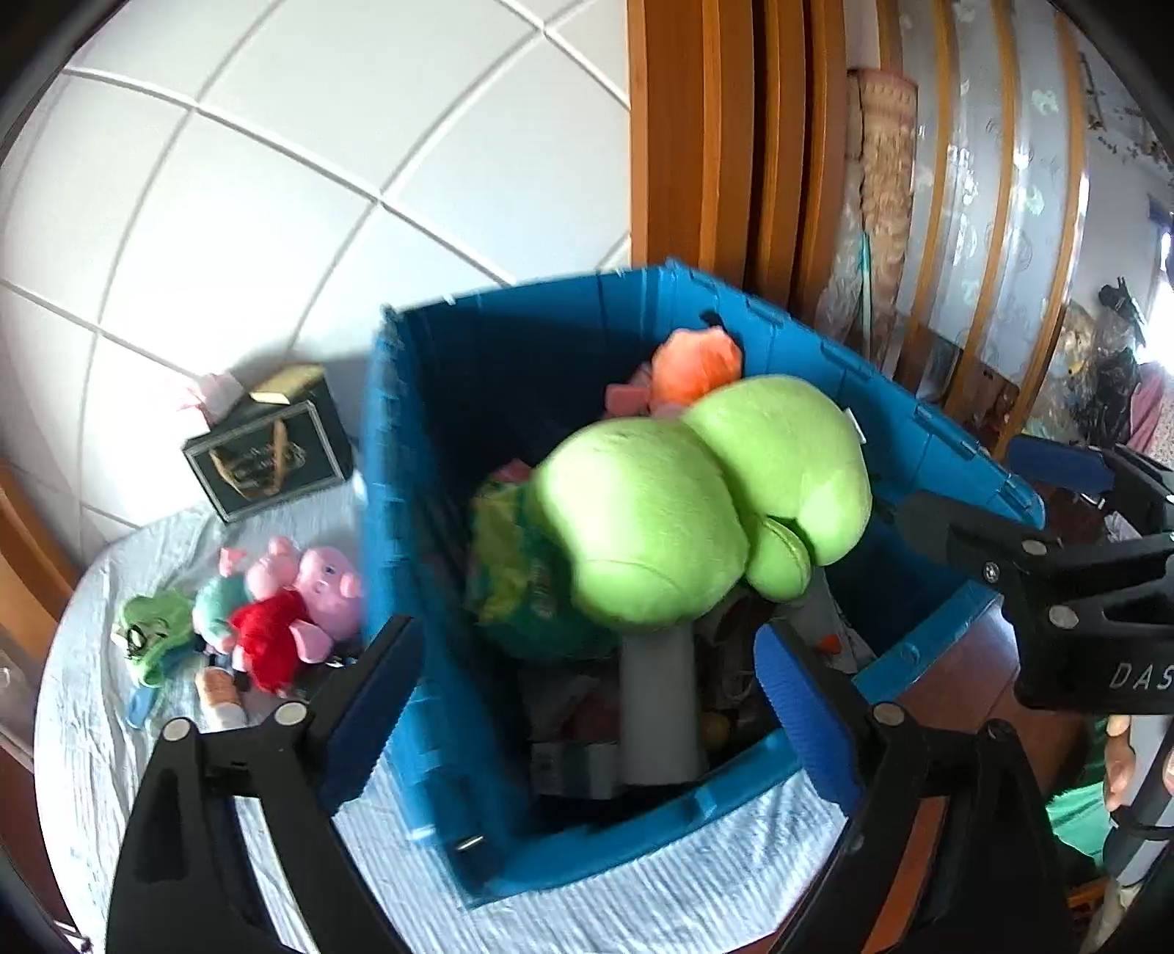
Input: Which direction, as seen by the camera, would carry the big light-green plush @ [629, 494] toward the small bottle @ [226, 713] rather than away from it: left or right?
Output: Left
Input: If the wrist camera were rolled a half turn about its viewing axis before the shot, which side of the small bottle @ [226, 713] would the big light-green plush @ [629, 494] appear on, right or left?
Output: Left
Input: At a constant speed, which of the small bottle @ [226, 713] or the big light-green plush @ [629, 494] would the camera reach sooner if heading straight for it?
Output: The big light-green plush
